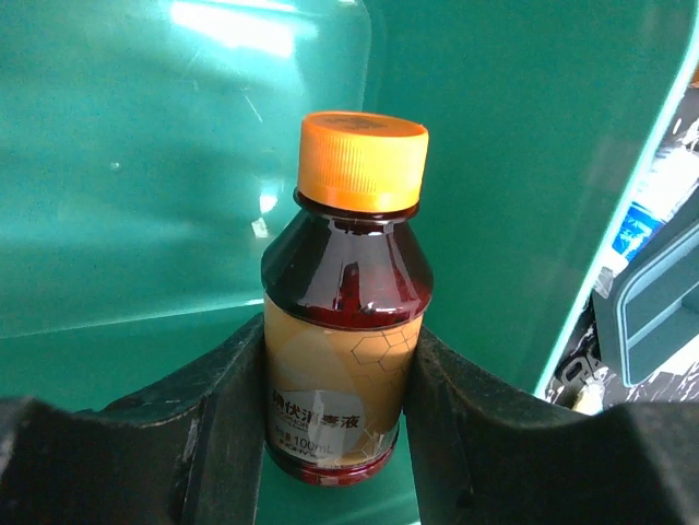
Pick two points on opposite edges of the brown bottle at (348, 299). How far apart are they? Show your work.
Physical size ≈ 4.0 cm
Edge pixels: (265, 299), (429, 299)
Size in the image = 429 - 265 = 164 px
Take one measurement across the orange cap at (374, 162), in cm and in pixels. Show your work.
Physical size ≈ 2.7 cm
Edge pixels: (300, 158), (422, 166)
Size in the image = √((422 - 300)² + (166 - 158)²) = 122 px
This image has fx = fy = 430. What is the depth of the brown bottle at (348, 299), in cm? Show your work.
Depth = focal length × physical size / size in the image = 430 × 4.0 / 164 = 10.5 cm
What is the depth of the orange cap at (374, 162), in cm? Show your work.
Depth = focal length × physical size / size in the image = 430 × 2.7 / 122 = 9.5 cm
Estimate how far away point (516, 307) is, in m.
0.124
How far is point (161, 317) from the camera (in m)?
0.197
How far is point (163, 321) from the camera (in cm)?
19.6
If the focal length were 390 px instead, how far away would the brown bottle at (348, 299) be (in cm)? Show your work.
Depth = focal length × physical size / size in the image = 390 × 4.0 / 164 = 9.5 cm
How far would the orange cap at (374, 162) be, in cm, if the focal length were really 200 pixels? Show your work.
Depth = focal length × physical size / size in the image = 200 × 2.7 / 122 = 4.4 cm
